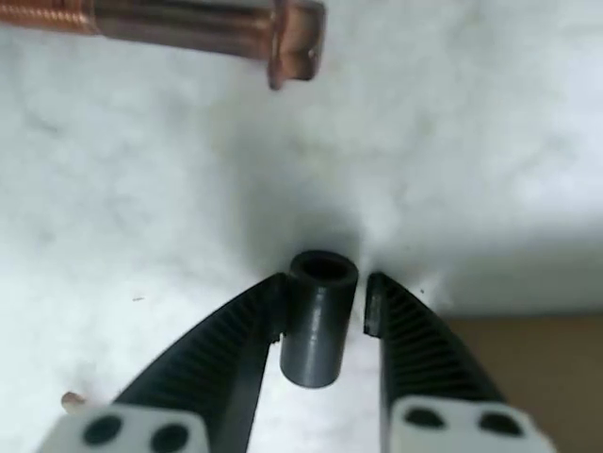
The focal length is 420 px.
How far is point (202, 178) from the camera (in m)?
0.11
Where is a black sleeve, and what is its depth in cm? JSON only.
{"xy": [321, 331], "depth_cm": 11.5}
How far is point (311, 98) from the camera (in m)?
0.10
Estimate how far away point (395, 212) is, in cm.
11.3
